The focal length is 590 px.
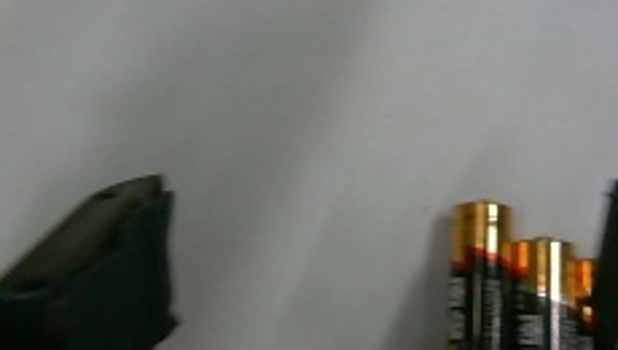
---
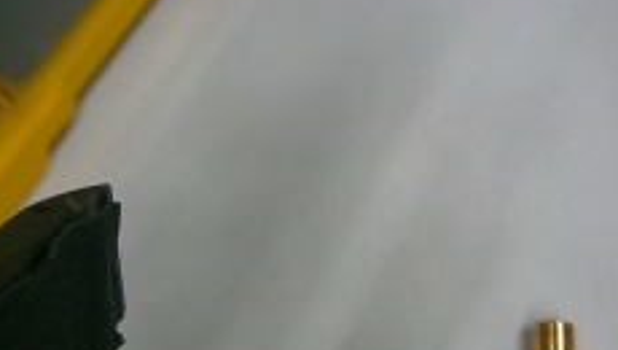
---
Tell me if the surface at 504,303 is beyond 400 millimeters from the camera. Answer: Nope.
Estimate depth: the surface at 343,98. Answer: 253 millimeters.
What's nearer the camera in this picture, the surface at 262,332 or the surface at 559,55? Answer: The surface at 262,332.
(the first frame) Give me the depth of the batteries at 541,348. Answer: 122 millimeters.
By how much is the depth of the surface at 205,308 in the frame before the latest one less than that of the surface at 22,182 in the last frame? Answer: 99 millimeters.
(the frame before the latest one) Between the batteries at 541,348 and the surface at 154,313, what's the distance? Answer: 82 millimeters.
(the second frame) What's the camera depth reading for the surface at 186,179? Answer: 243 millimeters.
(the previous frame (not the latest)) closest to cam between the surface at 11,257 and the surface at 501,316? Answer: The surface at 501,316.
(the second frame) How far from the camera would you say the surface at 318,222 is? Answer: 231 millimeters.
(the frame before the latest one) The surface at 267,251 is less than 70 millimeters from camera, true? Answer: Nope.
